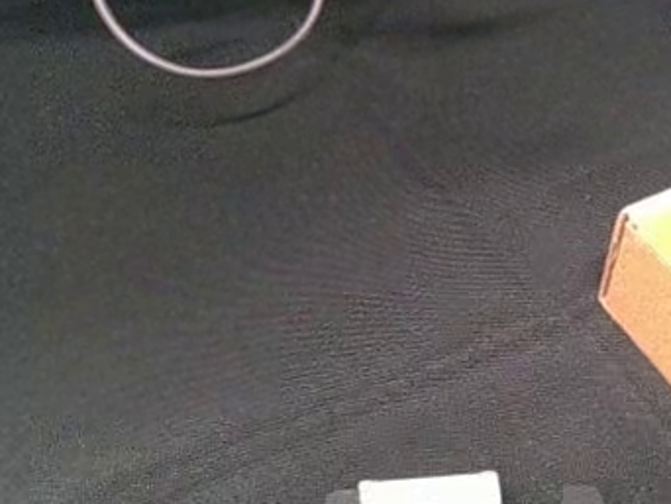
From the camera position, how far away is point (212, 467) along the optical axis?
0.695ft

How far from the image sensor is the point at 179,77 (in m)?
0.332

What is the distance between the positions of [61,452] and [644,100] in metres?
0.249

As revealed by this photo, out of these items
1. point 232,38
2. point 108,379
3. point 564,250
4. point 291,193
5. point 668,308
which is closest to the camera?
point 668,308

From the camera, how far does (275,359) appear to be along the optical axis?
23.4cm

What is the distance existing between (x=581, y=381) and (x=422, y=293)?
0.186 feet

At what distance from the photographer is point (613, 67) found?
32.3cm

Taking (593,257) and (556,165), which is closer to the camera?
(593,257)

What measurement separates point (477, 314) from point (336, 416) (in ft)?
0.182

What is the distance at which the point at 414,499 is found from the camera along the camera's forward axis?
190 mm

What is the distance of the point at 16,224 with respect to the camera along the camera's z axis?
0.279m

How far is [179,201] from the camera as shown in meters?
0.282

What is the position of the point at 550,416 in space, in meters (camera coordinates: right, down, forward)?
(0.061, 0.047, 0.214)

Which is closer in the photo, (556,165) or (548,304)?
(548,304)

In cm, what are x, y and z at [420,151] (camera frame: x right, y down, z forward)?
(3.3, -3.8, 29.2)

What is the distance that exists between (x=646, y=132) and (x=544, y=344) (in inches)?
4.48

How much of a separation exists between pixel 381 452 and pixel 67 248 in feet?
0.431

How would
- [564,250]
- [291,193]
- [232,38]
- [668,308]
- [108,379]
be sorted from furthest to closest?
[232,38], [291,193], [564,250], [108,379], [668,308]

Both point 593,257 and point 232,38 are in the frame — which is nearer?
point 593,257

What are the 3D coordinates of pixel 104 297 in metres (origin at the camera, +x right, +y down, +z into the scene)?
(-0.073, 0.015, 0.254)

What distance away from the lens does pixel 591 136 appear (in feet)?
0.961

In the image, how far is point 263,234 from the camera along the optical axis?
269 millimetres

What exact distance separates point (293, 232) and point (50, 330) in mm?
83
